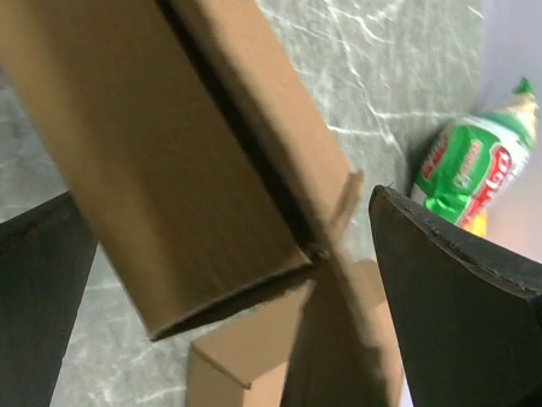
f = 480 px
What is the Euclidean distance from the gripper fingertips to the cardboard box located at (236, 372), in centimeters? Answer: The gap is 23 cm.
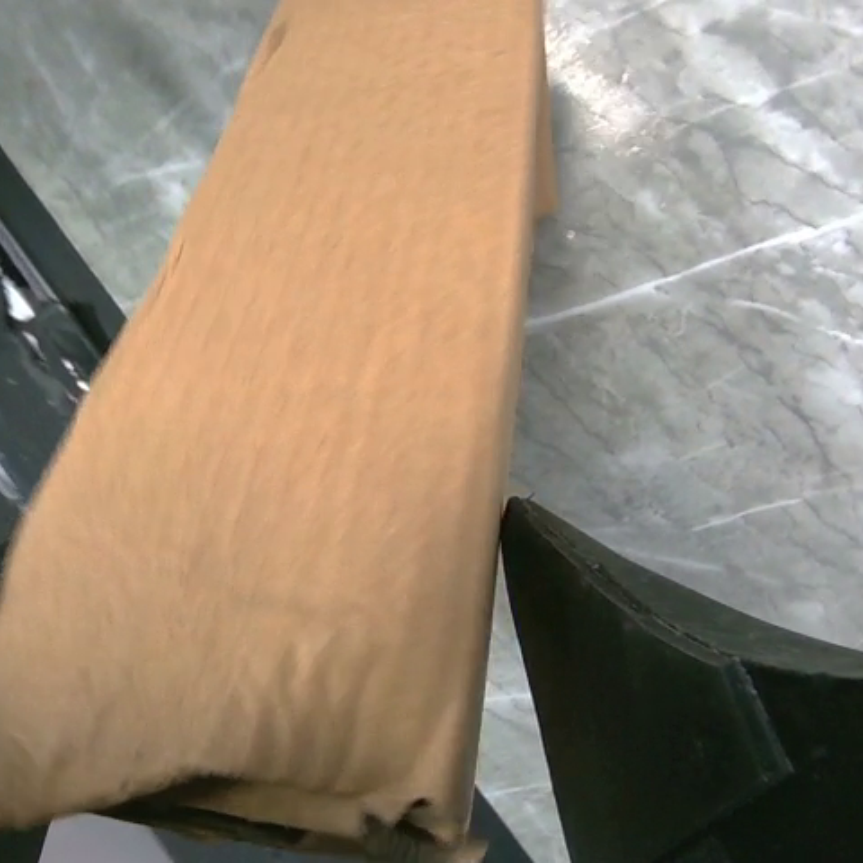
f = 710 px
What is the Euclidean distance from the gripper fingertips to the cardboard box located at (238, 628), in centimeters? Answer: The gap is 6 cm.
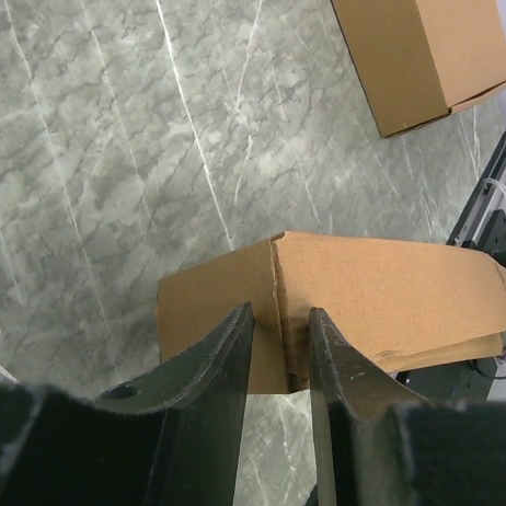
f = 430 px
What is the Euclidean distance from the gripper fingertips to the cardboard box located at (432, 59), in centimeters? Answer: The gap is 25 cm.
